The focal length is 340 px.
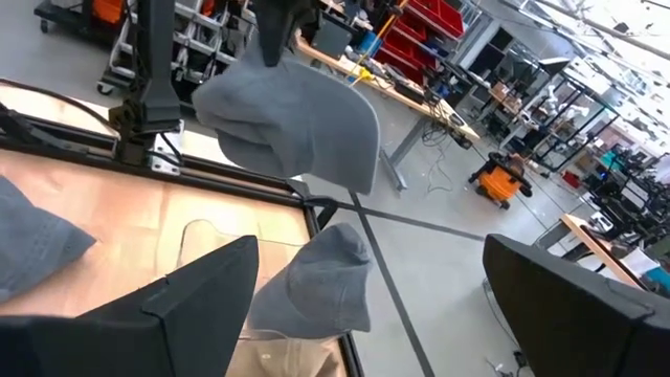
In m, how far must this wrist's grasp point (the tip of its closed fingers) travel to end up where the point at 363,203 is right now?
2.556

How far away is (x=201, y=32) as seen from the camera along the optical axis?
78.43 inches

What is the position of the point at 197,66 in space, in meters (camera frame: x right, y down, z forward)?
(-0.867, -0.771, 2.088)

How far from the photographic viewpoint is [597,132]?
5305 mm

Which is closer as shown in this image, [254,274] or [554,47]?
[254,274]

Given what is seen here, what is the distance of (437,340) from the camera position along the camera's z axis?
1.972 m

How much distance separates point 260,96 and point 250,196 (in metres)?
0.415

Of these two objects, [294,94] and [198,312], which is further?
[294,94]

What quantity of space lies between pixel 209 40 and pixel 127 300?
2.283 m

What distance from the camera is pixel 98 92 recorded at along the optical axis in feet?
6.376

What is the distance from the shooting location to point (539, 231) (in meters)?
4.375

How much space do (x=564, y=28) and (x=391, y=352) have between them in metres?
5.893

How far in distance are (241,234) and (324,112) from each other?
37.8 cm

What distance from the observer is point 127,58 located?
200.3 cm

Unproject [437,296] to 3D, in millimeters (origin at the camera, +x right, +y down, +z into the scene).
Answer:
(683, 723, 2282)

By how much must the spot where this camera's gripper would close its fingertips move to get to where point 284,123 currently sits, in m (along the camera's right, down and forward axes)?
(-0.066, -0.090, 0.250)

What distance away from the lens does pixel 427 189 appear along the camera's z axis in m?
3.526

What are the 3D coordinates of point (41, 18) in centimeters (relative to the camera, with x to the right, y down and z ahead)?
(-188.5, -109.8, 213.2)

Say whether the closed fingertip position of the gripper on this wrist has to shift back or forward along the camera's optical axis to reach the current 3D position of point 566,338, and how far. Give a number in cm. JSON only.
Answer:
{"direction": "back", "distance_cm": 3.7}

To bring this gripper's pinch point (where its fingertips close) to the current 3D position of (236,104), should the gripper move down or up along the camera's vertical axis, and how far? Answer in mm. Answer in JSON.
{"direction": "up", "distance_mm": 107}

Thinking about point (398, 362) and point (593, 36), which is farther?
point (593, 36)

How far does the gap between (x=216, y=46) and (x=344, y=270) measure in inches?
77.52

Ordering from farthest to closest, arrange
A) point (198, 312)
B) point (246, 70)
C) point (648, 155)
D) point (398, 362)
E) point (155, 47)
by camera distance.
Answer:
point (648, 155), point (398, 362), point (155, 47), point (246, 70), point (198, 312)

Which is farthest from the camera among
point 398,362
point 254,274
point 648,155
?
point 648,155

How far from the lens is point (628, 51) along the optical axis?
5.024m

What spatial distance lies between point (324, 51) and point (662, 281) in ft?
7.947

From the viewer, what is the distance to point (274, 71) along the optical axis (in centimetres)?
35.1
